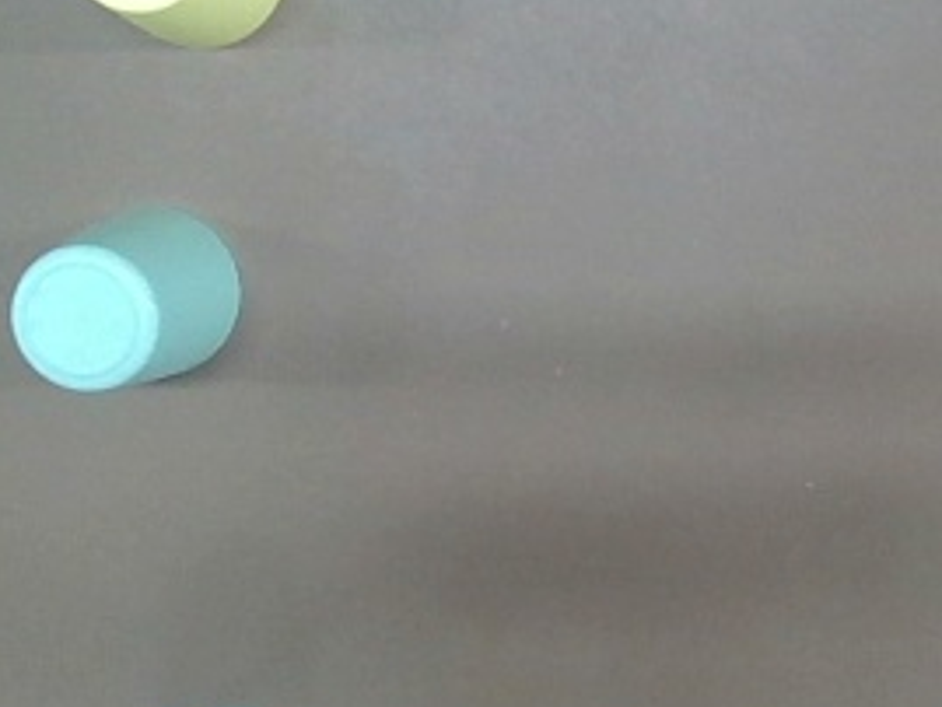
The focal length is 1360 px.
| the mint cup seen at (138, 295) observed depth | 50 cm |
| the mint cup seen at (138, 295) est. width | 6 cm |
